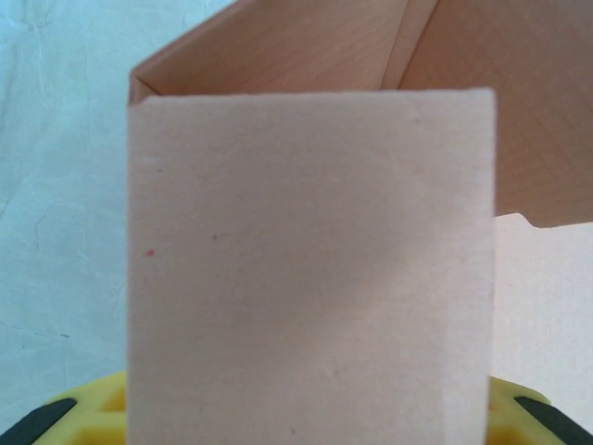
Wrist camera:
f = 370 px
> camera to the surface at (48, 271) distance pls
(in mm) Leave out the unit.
142
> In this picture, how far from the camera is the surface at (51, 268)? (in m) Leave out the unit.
0.142
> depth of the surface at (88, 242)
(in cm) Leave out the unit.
14.1
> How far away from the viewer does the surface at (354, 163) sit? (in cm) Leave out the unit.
3.8
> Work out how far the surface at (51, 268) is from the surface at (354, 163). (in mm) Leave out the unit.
146
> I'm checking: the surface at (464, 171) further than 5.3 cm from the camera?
No
